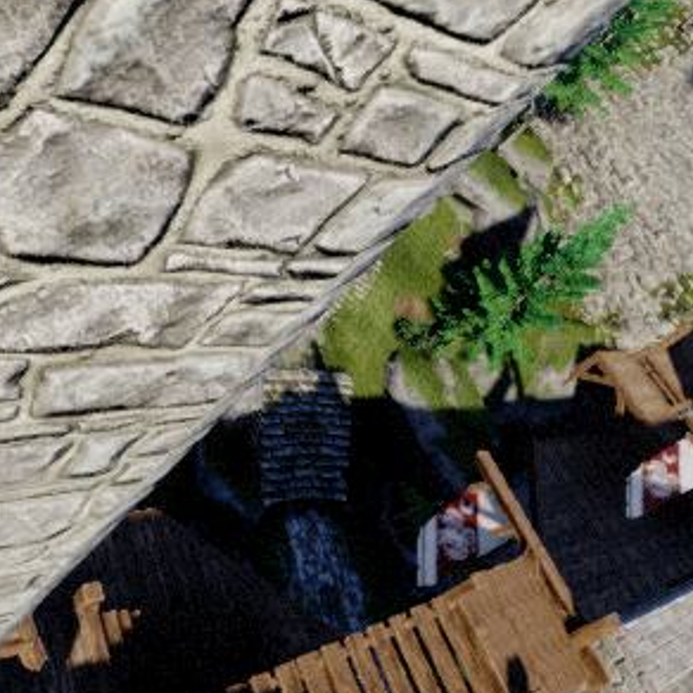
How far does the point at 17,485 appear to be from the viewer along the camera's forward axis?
3.29 metres

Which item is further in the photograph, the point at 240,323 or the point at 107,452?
the point at 107,452

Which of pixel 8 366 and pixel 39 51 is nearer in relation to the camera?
pixel 39 51

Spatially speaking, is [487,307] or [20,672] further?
[487,307]

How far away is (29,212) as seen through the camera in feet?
6.13

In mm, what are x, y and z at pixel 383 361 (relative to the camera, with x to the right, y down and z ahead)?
(1172, 374, 28852)

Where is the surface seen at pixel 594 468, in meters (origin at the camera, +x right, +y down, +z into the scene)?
(8.68, 4.11, 29.96)

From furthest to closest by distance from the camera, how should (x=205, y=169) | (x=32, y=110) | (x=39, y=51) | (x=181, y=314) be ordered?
1. (x=181, y=314)
2. (x=205, y=169)
3. (x=32, y=110)
4. (x=39, y=51)

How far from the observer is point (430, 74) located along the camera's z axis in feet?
6.97

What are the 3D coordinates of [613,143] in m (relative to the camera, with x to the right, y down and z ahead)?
(11.42, -9.07, 34.06)

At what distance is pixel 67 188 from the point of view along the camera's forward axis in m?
1.86

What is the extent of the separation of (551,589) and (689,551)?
63.3 ft

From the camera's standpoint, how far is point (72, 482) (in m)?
3.53

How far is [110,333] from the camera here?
2554mm

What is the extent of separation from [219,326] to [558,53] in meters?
1.50

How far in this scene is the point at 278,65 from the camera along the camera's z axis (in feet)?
5.97

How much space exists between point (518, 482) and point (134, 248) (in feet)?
91.3

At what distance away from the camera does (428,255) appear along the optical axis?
31.0m

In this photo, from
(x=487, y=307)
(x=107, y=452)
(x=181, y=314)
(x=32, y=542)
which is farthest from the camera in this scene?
(x=487, y=307)

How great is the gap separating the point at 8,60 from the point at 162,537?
55.6 feet

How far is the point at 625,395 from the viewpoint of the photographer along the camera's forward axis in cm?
3184

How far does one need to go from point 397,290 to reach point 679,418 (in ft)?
41.4

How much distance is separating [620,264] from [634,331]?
9.26 ft
